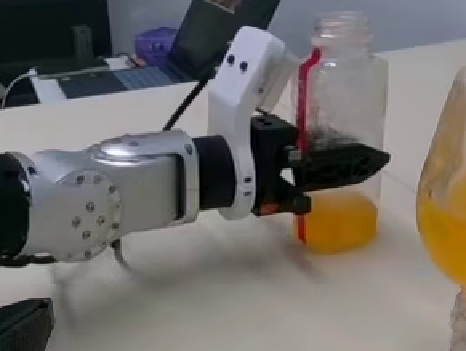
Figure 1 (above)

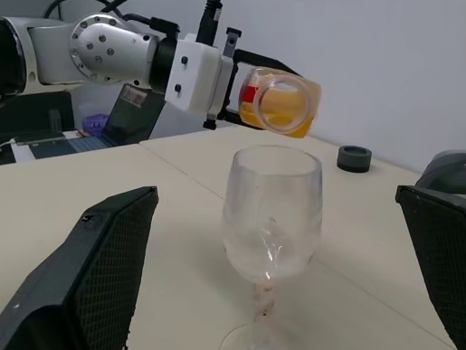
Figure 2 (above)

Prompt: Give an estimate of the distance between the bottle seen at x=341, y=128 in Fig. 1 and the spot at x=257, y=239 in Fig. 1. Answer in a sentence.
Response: The real-world distance between the bottle seen at x=341, y=128 in Fig. 1 and the spot at x=257, y=239 in Fig. 1 is approximately 10.7 centimetres.

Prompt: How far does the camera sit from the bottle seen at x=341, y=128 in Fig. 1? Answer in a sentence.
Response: From the lens, the bottle seen at x=341, y=128 in Fig. 1 is about 41.0 centimetres away.

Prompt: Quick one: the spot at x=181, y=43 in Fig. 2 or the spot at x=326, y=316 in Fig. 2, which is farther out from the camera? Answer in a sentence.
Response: Measured from the camera, the farther of the spot at x=326, y=316 in Fig. 2 and the spot at x=181, y=43 in Fig. 2 is the spot at x=326, y=316 in Fig. 2.

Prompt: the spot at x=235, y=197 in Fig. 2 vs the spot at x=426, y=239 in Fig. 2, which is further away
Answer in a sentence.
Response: Out of the spot at x=235, y=197 in Fig. 2 and the spot at x=426, y=239 in Fig. 2, the one further from the camera is the spot at x=235, y=197 in Fig. 2.

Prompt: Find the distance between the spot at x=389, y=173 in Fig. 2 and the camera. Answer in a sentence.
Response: The distance from the camera to the spot at x=389, y=173 in Fig. 2 is 66.1 centimetres.

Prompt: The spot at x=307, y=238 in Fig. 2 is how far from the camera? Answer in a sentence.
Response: Relative to the camera, the spot at x=307, y=238 in Fig. 2 sits at a depth of 21.9 centimetres.

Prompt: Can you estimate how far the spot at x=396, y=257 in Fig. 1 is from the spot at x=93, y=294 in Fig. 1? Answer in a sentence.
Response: Taking depth into account, the spot at x=93, y=294 in Fig. 1 and the spot at x=396, y=257 in Fig. 1 are 20.9 centimetres apart.

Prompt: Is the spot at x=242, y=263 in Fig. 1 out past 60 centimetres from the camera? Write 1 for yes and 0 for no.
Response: 0

